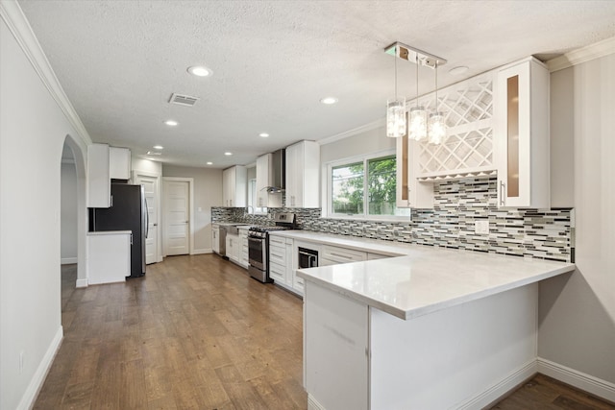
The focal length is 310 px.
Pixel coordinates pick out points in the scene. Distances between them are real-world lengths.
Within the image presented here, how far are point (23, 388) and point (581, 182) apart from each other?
3802 millimetres

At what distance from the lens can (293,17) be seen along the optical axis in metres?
1.70

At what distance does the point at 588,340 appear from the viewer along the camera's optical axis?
2094 millimetres

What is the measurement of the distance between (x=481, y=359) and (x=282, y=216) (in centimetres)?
413

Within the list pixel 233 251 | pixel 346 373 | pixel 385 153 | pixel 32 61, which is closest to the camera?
pixel 346 373

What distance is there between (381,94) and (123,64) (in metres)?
2.12

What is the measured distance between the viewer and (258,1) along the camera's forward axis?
5.11ft

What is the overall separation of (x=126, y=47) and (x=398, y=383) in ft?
8.40

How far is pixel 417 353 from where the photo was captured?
1622 millimetres

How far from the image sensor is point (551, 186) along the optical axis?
7.30 ft

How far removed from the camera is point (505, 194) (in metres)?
2.17

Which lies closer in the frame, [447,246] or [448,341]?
[448,341]

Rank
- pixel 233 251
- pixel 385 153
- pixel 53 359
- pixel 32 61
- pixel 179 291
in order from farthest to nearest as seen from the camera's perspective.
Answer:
pixel 233 251
pixel 179 291
pixel 385 153
pixel 53 359
pixel 32 61

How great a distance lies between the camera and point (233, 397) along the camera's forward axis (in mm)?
2029

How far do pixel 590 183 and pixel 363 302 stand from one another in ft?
6.05

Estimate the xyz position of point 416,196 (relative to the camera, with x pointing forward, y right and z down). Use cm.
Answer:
(285, 101, -8)

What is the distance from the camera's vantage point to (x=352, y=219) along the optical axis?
13.6 ft

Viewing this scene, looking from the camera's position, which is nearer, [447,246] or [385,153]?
[447,246]

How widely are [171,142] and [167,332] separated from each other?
3.05 m

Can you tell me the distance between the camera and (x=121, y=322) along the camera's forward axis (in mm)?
3357

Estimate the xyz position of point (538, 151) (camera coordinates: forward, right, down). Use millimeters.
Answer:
(2123, 1590, -370)

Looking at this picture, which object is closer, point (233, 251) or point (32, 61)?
point (32, 61)

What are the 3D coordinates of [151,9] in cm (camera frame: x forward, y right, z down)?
(162, -82, -103)
